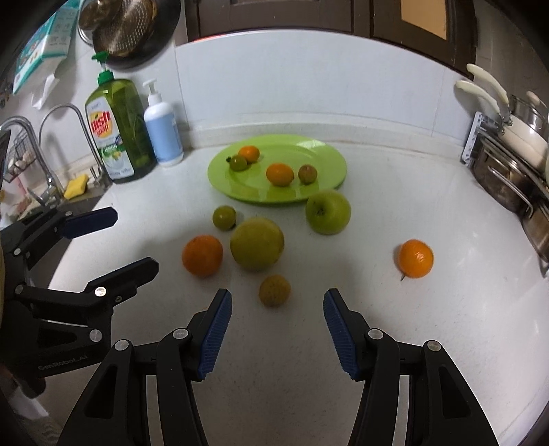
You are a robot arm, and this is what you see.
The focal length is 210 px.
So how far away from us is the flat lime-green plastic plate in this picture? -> approx. 13.5 inches
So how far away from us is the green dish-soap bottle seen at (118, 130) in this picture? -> approx. 10.4 inches
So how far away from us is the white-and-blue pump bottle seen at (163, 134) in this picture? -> approx. 12.5 inches
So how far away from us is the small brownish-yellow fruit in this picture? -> approx. 6.6 inches
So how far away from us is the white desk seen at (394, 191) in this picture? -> approx. 11.4 inches
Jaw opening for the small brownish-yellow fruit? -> approx. 1.1 inches
